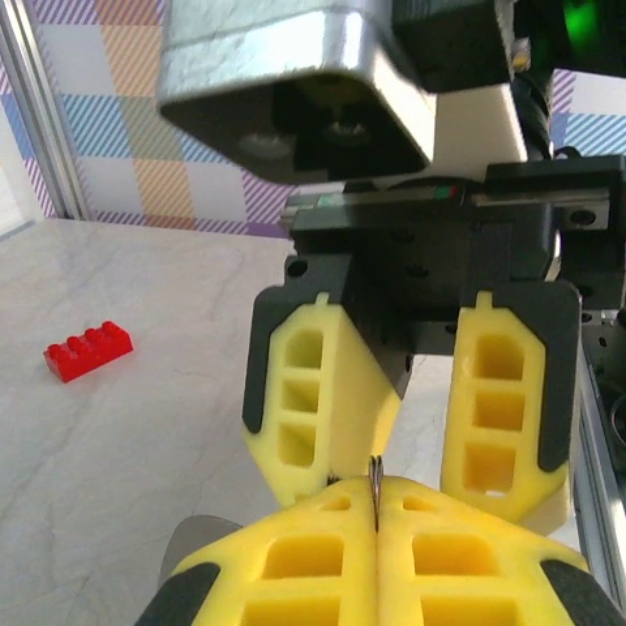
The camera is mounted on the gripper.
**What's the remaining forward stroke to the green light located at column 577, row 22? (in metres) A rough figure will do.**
0.15m

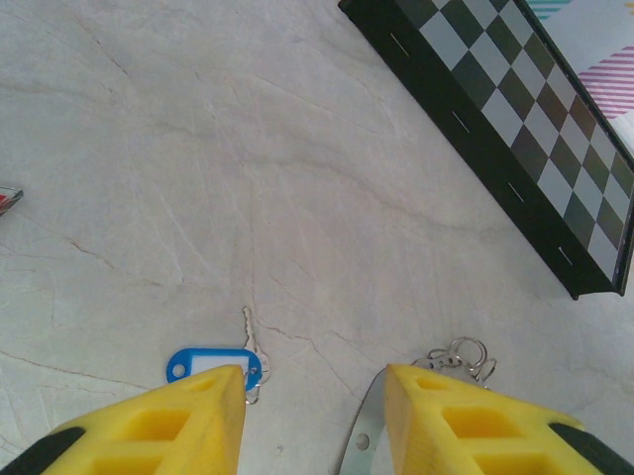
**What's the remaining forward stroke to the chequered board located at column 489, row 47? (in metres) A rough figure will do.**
0.31m

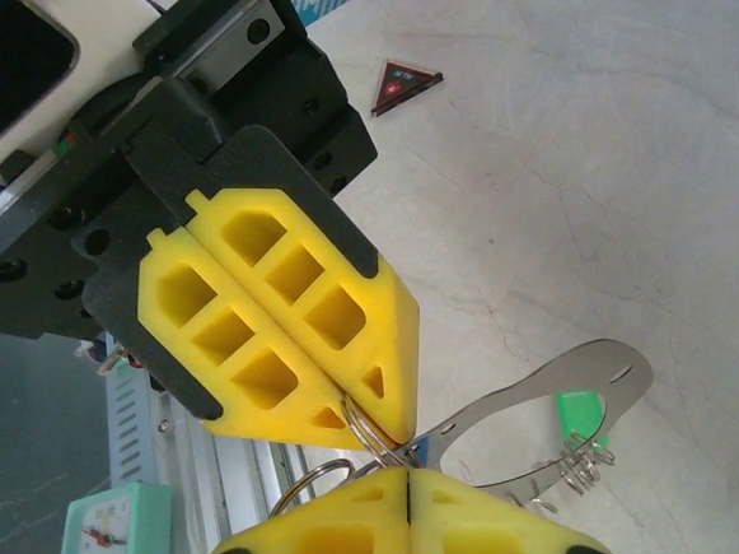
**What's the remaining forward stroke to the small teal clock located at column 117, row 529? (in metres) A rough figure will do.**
0.15m

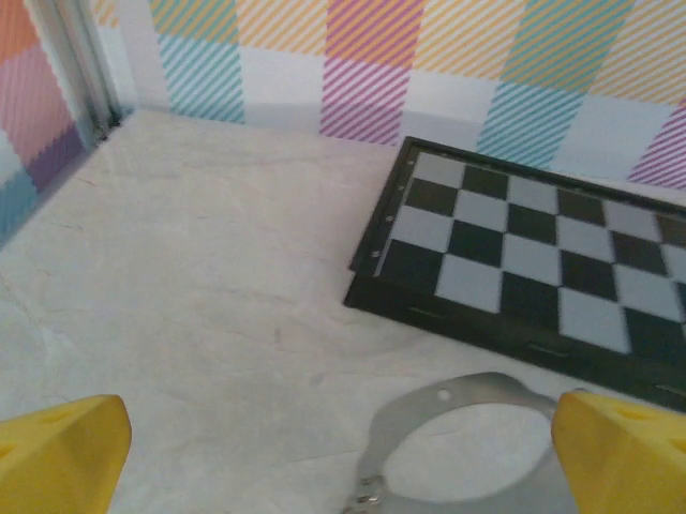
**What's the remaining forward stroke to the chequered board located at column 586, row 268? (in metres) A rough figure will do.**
0.20m

